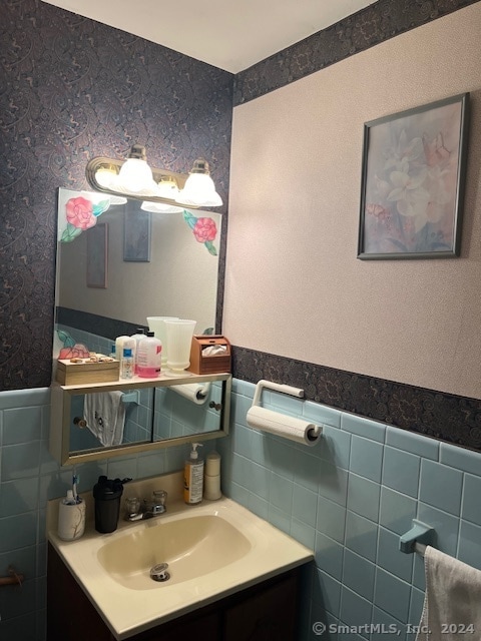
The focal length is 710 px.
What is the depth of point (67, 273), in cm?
212.0
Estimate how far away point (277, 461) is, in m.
2.227
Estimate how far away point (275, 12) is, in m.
2.045
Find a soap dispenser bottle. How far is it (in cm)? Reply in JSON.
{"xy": [193, 477], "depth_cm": 236.2}
